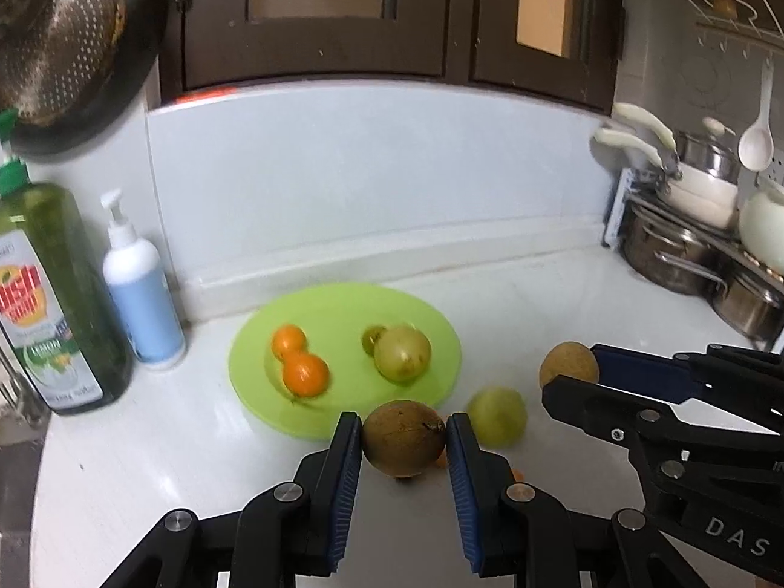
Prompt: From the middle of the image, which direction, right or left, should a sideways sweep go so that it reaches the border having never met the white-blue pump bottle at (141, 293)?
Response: Right

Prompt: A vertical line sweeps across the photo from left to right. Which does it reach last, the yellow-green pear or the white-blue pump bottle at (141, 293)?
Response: The yellow-green pear

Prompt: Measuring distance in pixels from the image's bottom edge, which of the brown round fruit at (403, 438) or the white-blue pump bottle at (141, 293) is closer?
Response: The brown round fruit

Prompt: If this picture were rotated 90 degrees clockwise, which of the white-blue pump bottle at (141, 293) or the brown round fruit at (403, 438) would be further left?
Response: The brown round fruit

